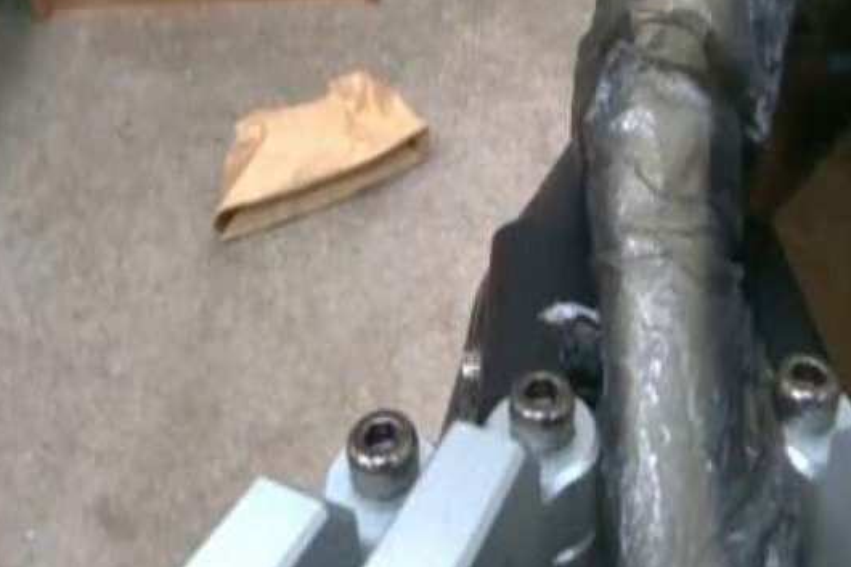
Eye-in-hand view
How long is the brown paper at pixel column 296, row 159 from one end to the other?
17.8 cm

Give me the depth of the brown paper at pixel column 296, row 159.
70.5 cm

